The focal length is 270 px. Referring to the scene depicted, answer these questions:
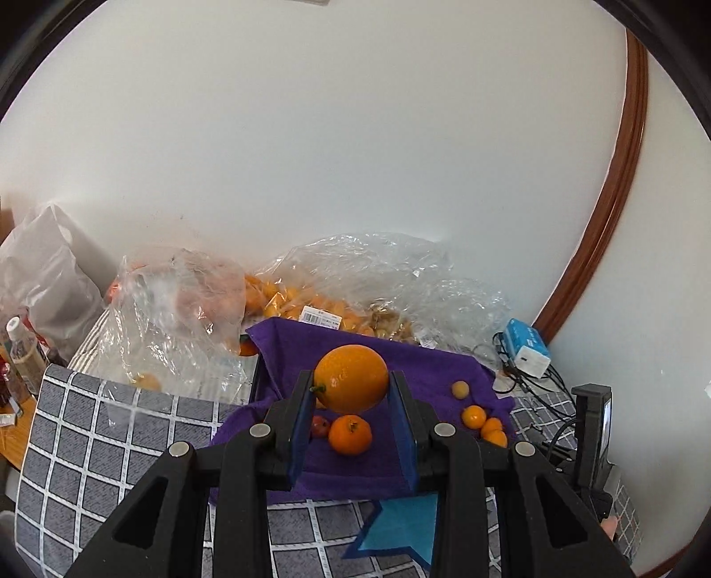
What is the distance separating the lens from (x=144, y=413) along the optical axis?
0.19m

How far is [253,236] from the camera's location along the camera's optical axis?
40.3cm

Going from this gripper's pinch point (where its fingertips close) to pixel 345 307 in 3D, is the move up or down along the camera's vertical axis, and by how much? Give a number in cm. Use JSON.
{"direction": "up", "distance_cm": 3.7}

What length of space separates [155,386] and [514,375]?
1.944ft

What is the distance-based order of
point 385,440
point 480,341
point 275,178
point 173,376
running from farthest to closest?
point 480,341
point 275,178
point 385,440
point 173,376

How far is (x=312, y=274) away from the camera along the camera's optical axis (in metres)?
0.40

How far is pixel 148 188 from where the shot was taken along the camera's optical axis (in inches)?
12.44

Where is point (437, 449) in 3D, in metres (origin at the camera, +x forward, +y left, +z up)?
(0.073, -0.026, -0.043)

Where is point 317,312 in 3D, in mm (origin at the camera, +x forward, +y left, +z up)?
(388, 48, -5)

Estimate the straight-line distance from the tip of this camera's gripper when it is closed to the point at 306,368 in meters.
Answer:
0.21

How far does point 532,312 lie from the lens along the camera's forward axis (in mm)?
639

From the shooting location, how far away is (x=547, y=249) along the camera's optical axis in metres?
0.53

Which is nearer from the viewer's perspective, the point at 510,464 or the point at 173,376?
the point at 510,464

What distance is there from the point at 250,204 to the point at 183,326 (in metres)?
0.21

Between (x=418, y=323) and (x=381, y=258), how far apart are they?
0.12 metres

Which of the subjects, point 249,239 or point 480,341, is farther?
point 480,341

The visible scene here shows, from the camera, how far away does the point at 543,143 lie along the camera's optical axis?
0.38m

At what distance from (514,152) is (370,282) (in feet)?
1.25

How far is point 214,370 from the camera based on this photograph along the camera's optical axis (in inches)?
10.06

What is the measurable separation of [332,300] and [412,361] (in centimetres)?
14.9

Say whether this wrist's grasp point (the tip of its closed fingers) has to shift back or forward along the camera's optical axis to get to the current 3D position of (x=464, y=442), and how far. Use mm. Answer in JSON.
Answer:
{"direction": "back", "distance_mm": 59}

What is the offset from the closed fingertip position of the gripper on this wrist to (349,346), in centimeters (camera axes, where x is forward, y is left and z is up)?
(-1.1, 0.1, 1.8)

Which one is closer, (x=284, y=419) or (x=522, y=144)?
(x=284, y=419)

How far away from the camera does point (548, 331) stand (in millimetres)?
627

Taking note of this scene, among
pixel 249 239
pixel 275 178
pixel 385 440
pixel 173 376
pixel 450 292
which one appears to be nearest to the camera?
pixel 173 376

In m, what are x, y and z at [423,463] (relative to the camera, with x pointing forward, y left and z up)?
(0.069, -0.021, -0.045)

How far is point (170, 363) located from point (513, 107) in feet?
2.15
